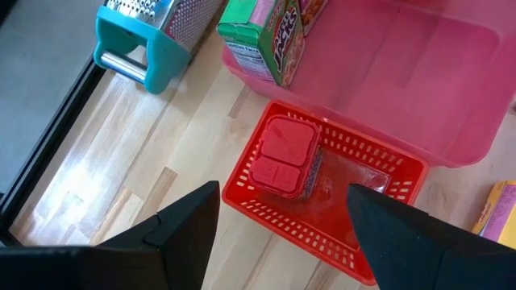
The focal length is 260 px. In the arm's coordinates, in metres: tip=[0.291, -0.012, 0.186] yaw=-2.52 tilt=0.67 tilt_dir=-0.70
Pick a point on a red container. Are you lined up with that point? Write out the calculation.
Red container: at (281, 156)
Where the gripper would land if lowered vertically: (302, 214)
Gap right in the image ≈ -0.013 m
Gap up in the image ≈ 0.042 m
Image right, in the arm's axes = (cos(yaw), sin(yaw)) = (cos(-2.52), sin(-2.52)) = (-0.813, -0.582)
Image up, in the arm's axes = (-sin(yaw), cos(yaw)) = (0.582, -0.813)
Move = gap right · image right + gap up · image up = -0.013 · (-0.813, -0.582) + 0.042 · (0.582, -0.813) = (0.035, -0.027) m
New position = tip + move = (0.291, -0.012) + (0.035, -0.027) = (0.326, -0.039) m
Distance to move = √(0.035² + (-0.027)²) = 0.044 m
Lined up (within 0.02 m)? 0.044 ≥ 0.02, so no
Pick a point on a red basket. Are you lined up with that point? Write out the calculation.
Red basket: at (266, 220)
Where the gripper would land if lowered vertically: (302, 214)
Gap right in the image ≈ -0.032 m
Gap up in the image ≈ -0.007 m
Image right, in the arm's axes = (cos(yaw), sin(yaw)) = (cos(-2.52), sin(-2.52)) = (-0.813, -0.582)
Image up, in the arm's axes = (-sin(yaw), cos(yaw)) = (0.582, -0.813)
Move = gap right · image right + gap up · image up = -0.032 · (-0.813, -0.582) + (-0.007) · (0.582, -0.813) = (0.022, 0.024) m
New position = tip + move = (0.291, -0.012) + (0.022, 0.024) = (0.313, 0.012) m
Distance to move = √(0.022² + 0.024²) = 0.033 m
Lined up (within 0.02 m)? 0.033 ≥ 0.02, so no
